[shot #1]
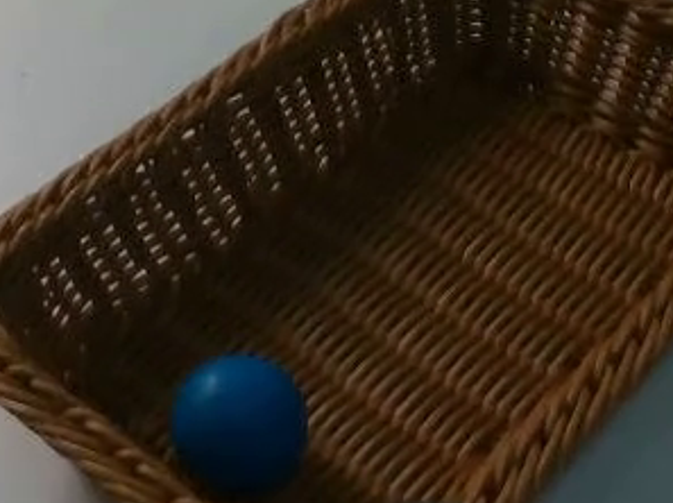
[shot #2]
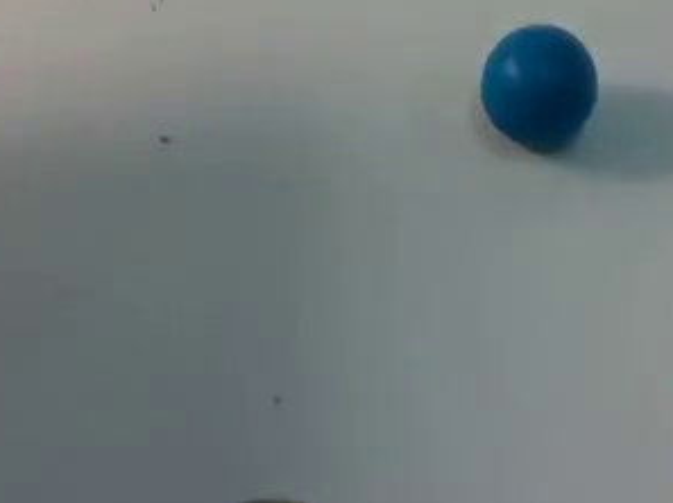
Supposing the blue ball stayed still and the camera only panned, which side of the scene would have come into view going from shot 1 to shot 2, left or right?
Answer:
Left
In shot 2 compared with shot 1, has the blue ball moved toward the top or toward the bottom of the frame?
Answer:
Toward the top
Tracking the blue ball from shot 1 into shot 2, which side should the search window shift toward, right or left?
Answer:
Right
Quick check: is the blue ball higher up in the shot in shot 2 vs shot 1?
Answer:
Yes
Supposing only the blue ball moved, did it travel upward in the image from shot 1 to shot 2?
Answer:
Yes
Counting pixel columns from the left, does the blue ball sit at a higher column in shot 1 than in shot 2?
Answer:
No
